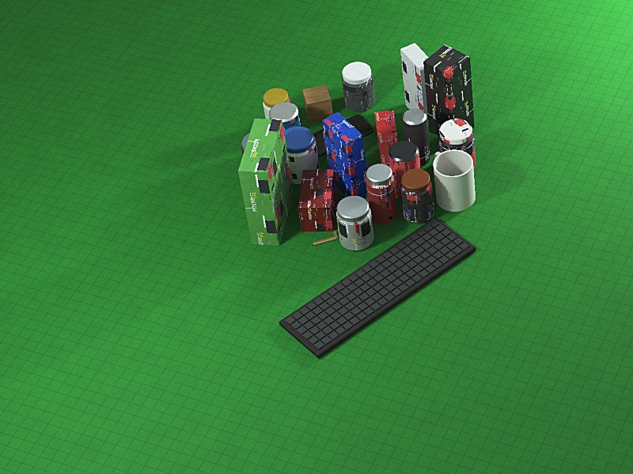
- depth from camera for the box at column 448, row 88
A. 2.00 meters
B. 0.98 meters
C. 0.48 meters
D. 4.08 meters
- D
- Say the depth of the jar at column 301, row 152.
A. 6.63 meters
B. 2.52 meters
C. 4.09 meters
- C
- Say the depth of the surface at column 472, row 420.
A. 1.79 meters
B. 3.64 meters
- B
- Estimate the camera's range to the surface at column 313, row 165.
A. 2.15 meters
B. 4.13 meters
- B
- Please compute the straight-line distance between the jar at column 301, row 152 and the box at column 448, row 88.
A. 1.31 meters
B. 0.84 meters
C. 0.35 meters
D. 0.55 meters
- C
- How far is the surface at column 278, row 130 away from the surface at column 551, row 430?
A. 1.84 meters
B. 0.88 meters
- B
- Is the surface at column 551, row 430 at a shallower depth than the surface at column 473, row 107?
A. No
B. Yes
- B
- Estimate the real-world distance between the surface at column 472, row 420 and the surface at column 474, row 133.
A. 0.83 meters
B. 1.21 meters
- A
